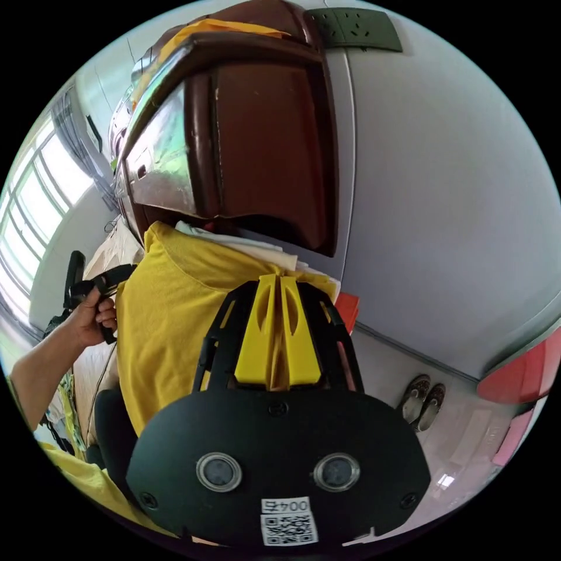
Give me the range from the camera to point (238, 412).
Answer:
approximately 42 millimeters
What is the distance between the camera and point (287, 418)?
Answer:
approximately 41 millimeters
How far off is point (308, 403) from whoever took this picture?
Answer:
approximately 45 millimeters
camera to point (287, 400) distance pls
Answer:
approximately 46 millimeters
